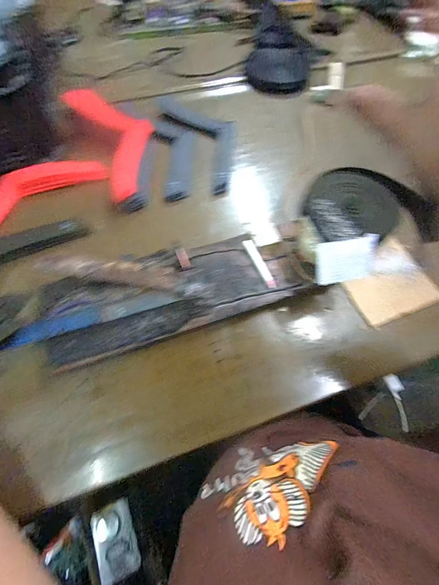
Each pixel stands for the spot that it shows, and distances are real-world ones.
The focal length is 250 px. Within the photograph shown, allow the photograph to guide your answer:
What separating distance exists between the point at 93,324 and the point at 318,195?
20.27 inches

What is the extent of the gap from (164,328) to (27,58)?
0.581 m

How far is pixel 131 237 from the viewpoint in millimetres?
529

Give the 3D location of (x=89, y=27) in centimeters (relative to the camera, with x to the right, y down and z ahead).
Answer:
(-39.8, -81.5, 77.8)

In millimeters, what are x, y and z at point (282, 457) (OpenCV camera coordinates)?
(67, 174, 268)

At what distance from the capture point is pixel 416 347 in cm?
43.2

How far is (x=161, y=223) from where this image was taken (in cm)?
54.7

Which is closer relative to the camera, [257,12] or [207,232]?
[207,232]

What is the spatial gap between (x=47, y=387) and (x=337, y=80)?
969 millimetres

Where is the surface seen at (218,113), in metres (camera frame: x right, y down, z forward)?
(-0.002, -0.471, 0.664)

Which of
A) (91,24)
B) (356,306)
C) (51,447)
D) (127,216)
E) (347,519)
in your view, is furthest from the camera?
(91,24)

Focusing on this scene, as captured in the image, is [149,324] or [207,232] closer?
[149,324]

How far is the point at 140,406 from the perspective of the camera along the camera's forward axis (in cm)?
39.1

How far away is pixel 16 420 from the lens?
36.1 cm

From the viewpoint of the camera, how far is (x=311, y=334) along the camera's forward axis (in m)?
0.441

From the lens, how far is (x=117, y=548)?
65.7 centimetres

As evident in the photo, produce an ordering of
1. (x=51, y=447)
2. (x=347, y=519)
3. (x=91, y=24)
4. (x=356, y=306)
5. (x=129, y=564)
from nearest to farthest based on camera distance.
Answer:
(x=347, y=519), (x=51, y=447), (x=356, y=306), (x=129, y=564), (x=91, y=24)

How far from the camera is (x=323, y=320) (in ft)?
1.477

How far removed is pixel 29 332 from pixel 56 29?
0.923 metres

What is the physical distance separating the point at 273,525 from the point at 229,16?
4.194ft

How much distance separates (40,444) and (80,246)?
0.342 metres

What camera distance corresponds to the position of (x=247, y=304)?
0.436 meters
